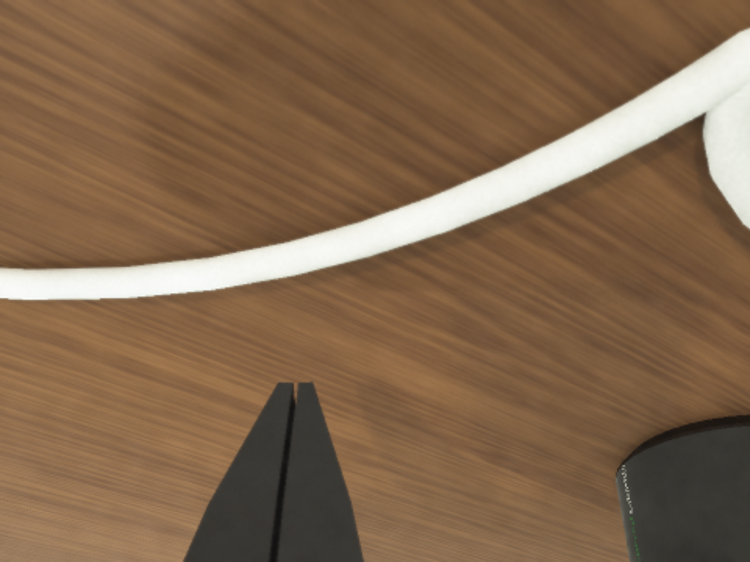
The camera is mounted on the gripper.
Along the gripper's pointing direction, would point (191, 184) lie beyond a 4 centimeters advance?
no

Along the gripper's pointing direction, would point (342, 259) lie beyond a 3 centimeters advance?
no

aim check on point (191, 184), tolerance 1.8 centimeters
no

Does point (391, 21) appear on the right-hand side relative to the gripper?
yes

